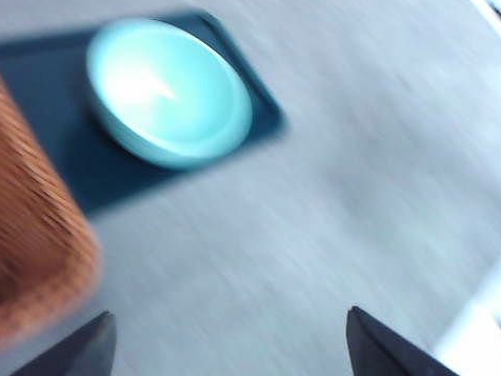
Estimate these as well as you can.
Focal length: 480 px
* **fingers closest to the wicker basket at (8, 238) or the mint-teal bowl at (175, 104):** The wicker basket.
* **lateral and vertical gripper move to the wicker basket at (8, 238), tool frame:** Left: 0.139 m / down: 0.050 m.
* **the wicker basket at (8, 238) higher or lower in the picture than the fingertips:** Higher.
